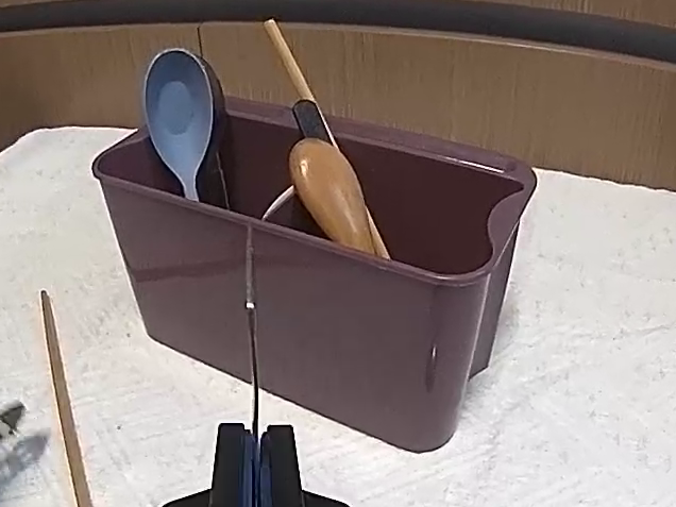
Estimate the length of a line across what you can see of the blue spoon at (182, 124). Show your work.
True span ≈ 3.7 cm
Edges: (146, 124), (219, 124)
Span in the image = 219 - 146 = 73 px
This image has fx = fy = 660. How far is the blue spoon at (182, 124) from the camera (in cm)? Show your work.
Depth = focal length · true span / span in the image = 660 · 3.7 / 73 = 33.5 cm
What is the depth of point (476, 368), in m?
0.302
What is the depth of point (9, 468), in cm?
29.3
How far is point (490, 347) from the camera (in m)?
0.304
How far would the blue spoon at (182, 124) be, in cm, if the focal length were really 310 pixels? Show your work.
Depth = focal length · true span / span in the image = 310 · 3.7 / 73 = 15.7 cm
